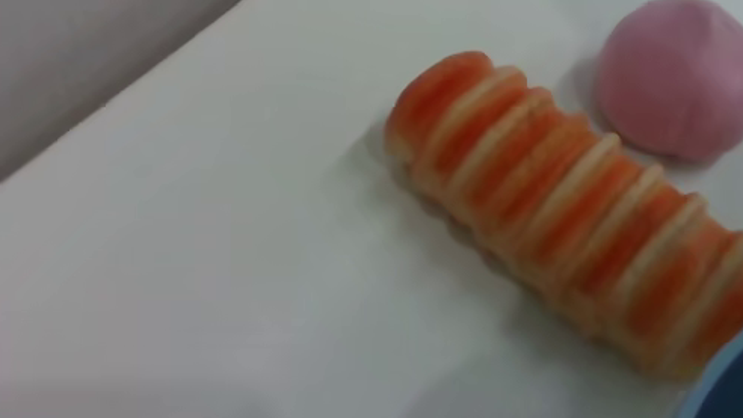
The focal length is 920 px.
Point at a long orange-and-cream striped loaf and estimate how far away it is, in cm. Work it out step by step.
Location: (576, 212)
Endpoints: (522, 283), (624, 148)
Size in the image = √((624 − 522)² + (283 − 148)²) = 169 px
Actual size ≈ 6.0 cm
Depth = focal length × actual size / size in the image = 920 × 6.0 / 169 = 32.7 cm
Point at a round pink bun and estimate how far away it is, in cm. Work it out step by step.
Location: (683, 76)
Endpoints: (633, 145), (731, 15)
Size in the image = √((731 − 633)² + (145 − 15)²) = 163 px
Actual size ≈ 6.0 cm
Depth = focal length × actual size / size in the image = 920 × 6.0 / 163 = 33.9 cm
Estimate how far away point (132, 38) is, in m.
0.39
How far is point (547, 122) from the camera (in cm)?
32.0
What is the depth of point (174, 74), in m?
0.36
